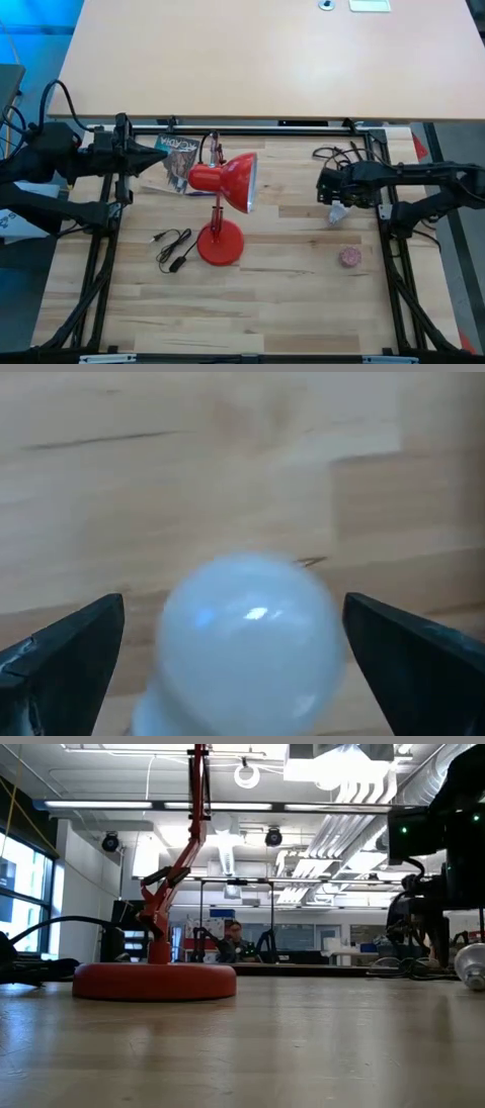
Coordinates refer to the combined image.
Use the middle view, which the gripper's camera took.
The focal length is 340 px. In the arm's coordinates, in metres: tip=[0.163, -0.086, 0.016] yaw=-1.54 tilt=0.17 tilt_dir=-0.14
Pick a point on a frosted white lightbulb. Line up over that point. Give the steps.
Frosted white lightbulb: at (247, 642)
Where the gripper would land: (227, 583)
Gap right in the image ≈ 0.007 m
Gap up in the image ≈ -0.021 m
Image right, in the arm's axes = (cos(yaw), sin(yaw)) = (cos(-1.54), sin(-1.54)) = (0.031, -1.000)
Image up, in the arm's axes = (-sin(yaw), cos(yaw)) = (1.000, 0.031)
Move = gap right × image right + gap up × image up = 0.007 × (0.031, -1.000) + (-0.021) × (1.000, 0.031) = (-0.021, -0.008) m
New position = tip + move = (0.163, -0.086) + (-0.021, -0.008) = (0.142, -0.094) m
Distance to move = √((-0.021)² + (-0.008)²) = 0.022 m
Already lined up (within 0.02 m)? 0.022 ≥ 0.02, so no
